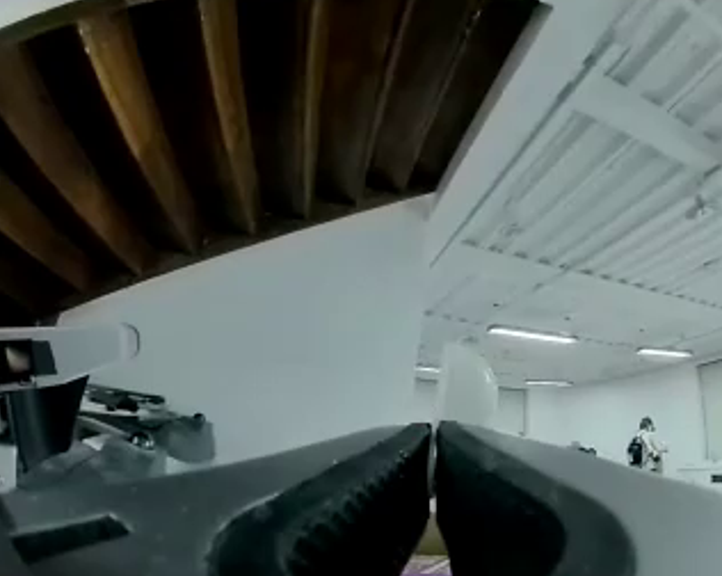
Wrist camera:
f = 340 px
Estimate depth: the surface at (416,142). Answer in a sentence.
Judging by eye, the surface at (416,142) is 1.52 metres from the camera.
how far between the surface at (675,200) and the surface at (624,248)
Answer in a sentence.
The estimated distance from the surface at (624,248) to the surface at (675,200) is 0.70 metres.
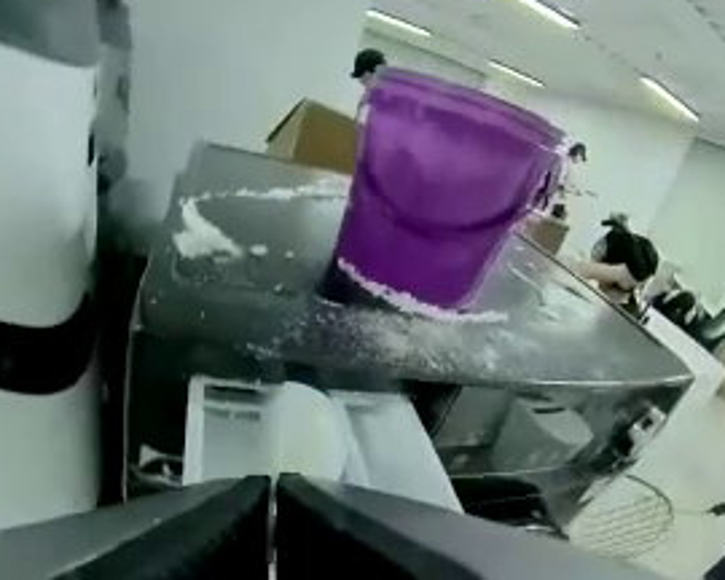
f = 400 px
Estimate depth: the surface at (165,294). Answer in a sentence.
Judging by eye, the surface at (165,294) is 0.23 metres from the camera.
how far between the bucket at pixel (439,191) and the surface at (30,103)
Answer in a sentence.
The estimated distance from the surface at (30,103) to the bucket at pixel (439,191) is 0.36 metres.
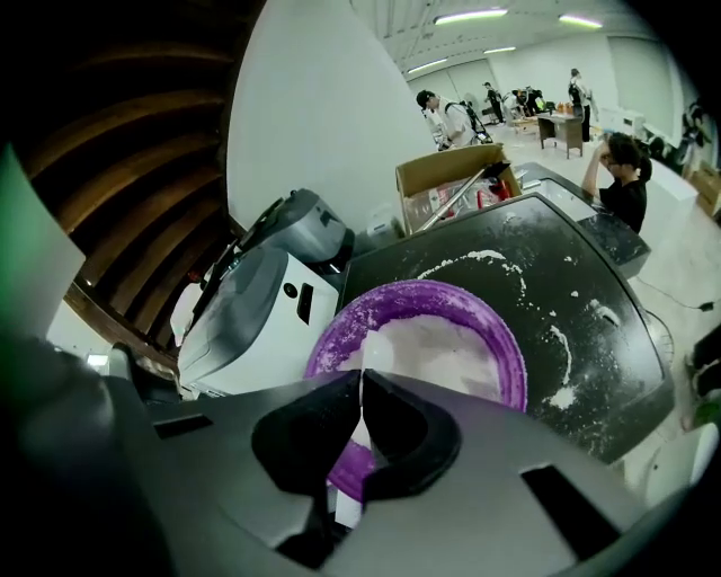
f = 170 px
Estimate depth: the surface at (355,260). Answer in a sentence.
Judging by eye, the surface at (355,260) is 0.54 metres from the camera.
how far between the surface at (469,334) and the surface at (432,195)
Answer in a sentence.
The estimated distance from the surface at (432,195) to the surface at (469,334) is 0.85 metres.
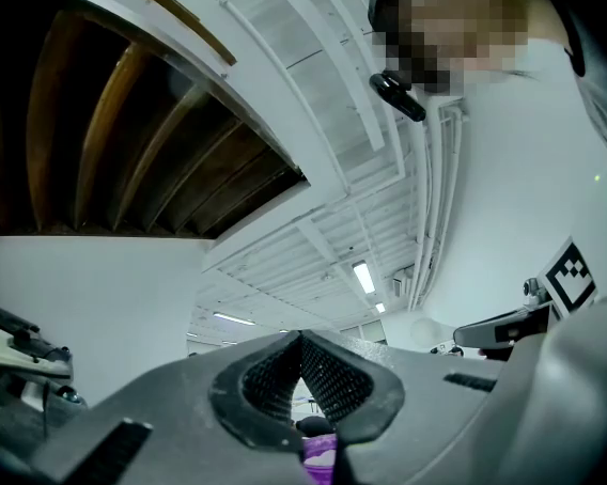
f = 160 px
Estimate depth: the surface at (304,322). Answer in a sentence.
Judging by eye, the surface at (304,322) is 5.00 metres from the camera.
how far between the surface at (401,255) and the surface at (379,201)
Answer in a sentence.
The estimated distance from the surface at (379,201) to the surface at (401,255) is 1.46 metres.
